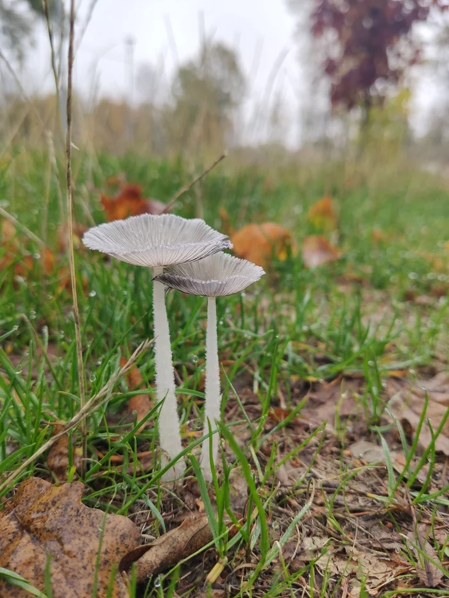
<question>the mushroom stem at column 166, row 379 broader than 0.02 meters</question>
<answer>No</answer>
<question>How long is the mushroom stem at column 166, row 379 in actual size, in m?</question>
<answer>Judging from the image, the mushroom stem at column 166, row 379 is about 0.078 meters long.</answer>
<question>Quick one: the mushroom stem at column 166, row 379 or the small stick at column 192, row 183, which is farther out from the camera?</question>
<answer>Given the small stick at column 192, row 183 and the mushroom stem at column 166, row 379, the farther one from the lens is the small stick.</answer>
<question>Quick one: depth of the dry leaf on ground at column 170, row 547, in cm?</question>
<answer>The dry leaf on ground at column 170, row 547 appears at a camera distance of 18.5 centimeters.</answer>
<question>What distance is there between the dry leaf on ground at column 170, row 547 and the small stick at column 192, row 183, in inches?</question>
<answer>Straight-line distance, the dry leaf on ground at column 170, row 547 to the small stick at column 192, row 183: 6.1 inches.</answer>
